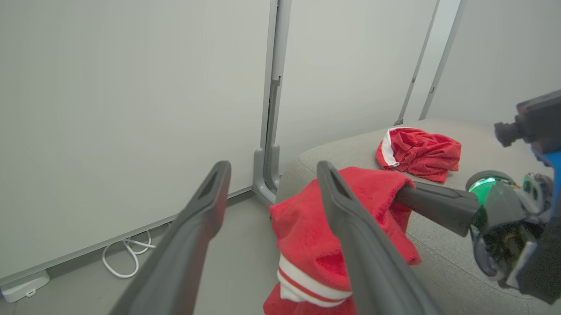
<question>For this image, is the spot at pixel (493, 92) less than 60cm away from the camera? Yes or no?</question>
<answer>no</answer>
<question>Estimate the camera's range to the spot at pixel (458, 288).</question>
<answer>33.3cm</answer>
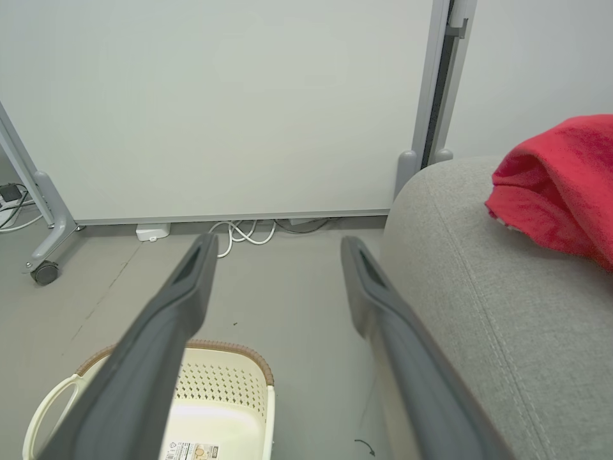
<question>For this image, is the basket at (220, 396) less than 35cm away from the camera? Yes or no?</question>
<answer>no</answer>
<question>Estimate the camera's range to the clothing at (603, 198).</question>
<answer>22.8cm</answer>
